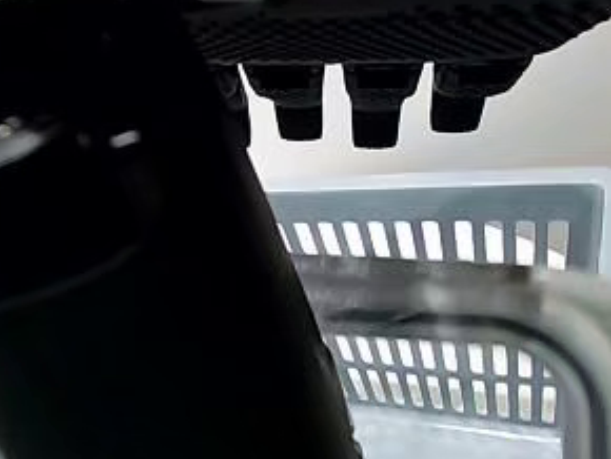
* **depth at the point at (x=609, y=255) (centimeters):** 28
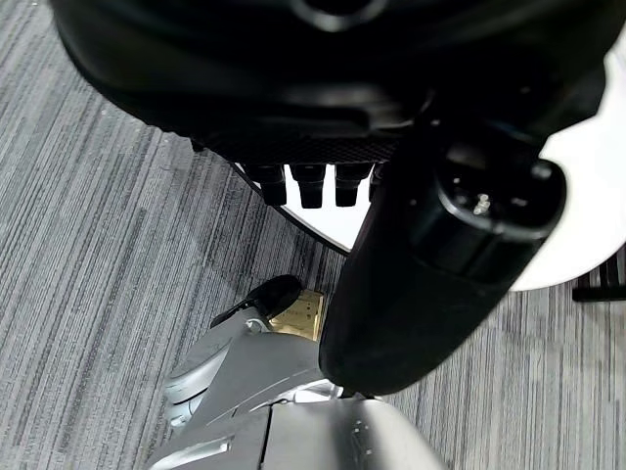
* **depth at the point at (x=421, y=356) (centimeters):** 7
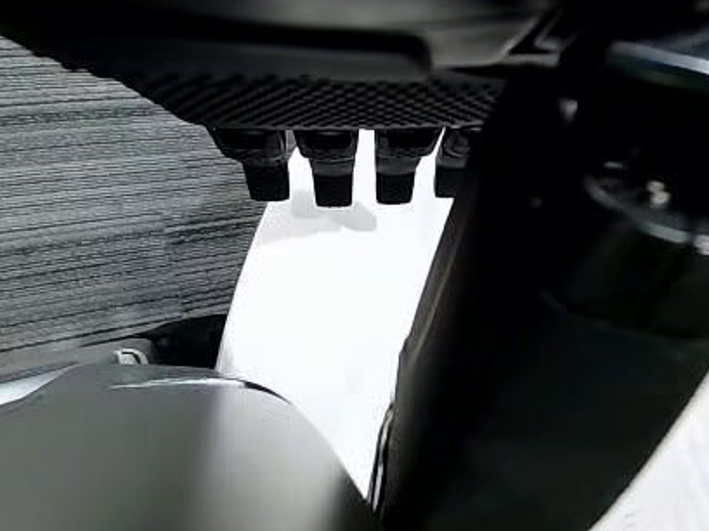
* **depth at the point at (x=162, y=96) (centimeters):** 7
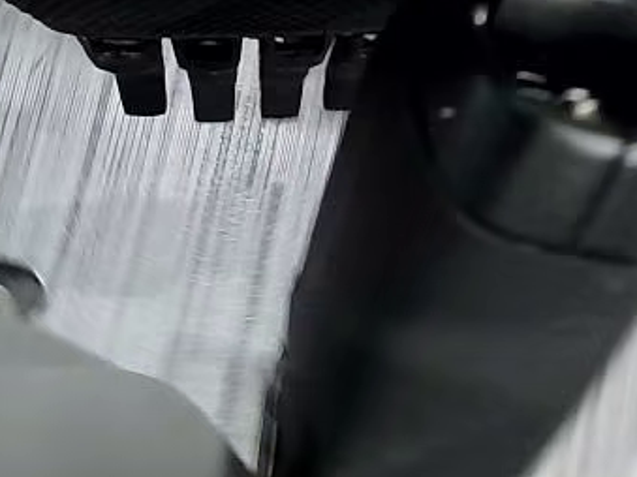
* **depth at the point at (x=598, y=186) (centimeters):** 5
